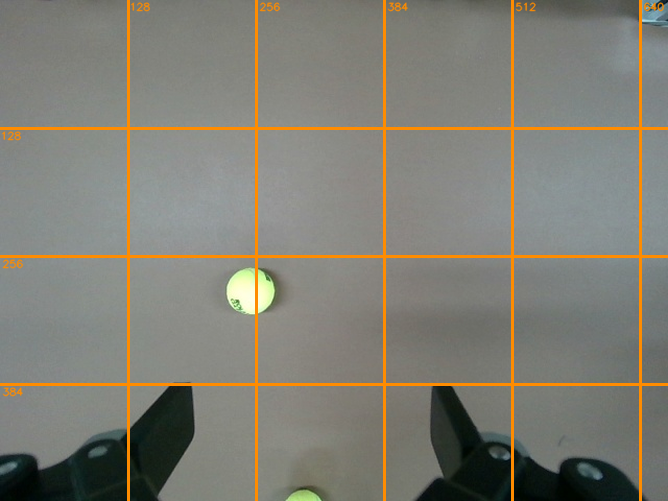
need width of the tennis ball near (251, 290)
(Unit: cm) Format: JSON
{"answer_cm": 7}
